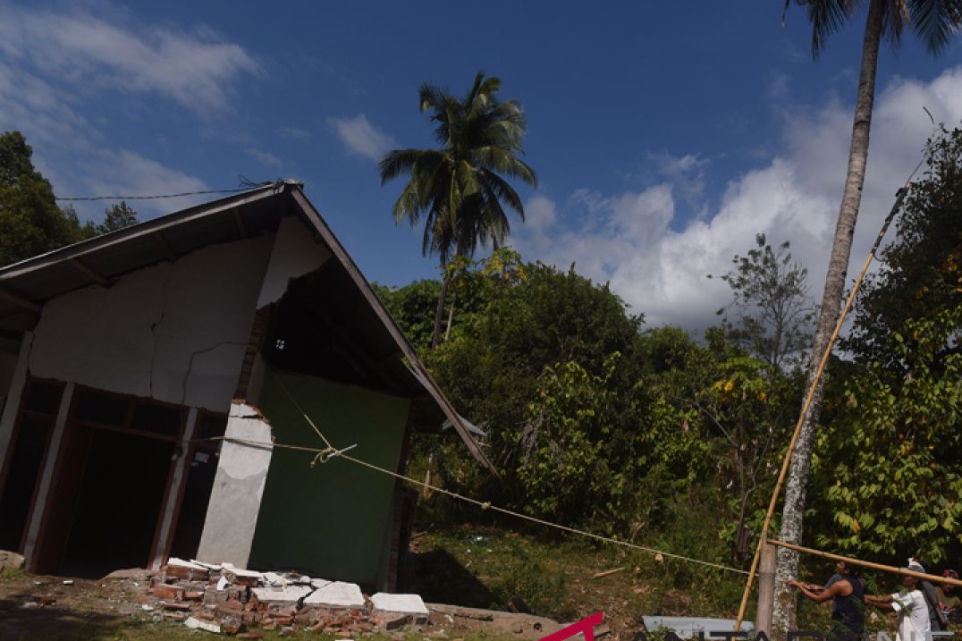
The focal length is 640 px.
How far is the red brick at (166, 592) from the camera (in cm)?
696.5
